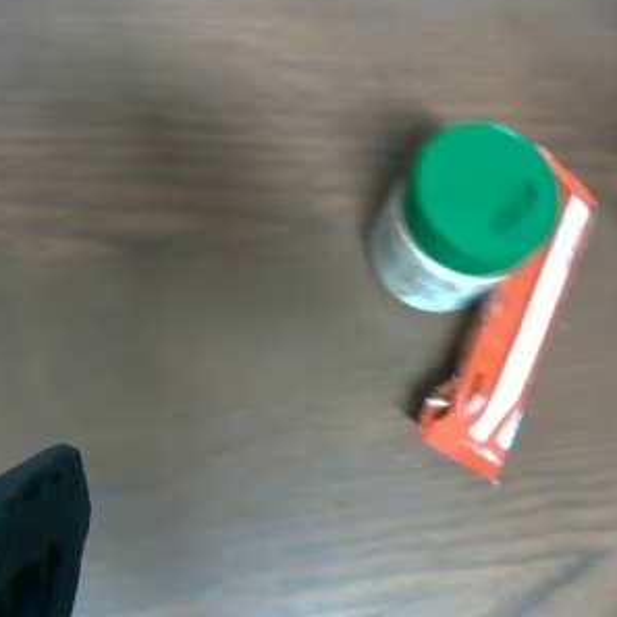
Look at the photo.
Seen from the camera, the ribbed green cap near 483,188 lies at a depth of 28.6cm.
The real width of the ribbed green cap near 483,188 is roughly 6.4cm.
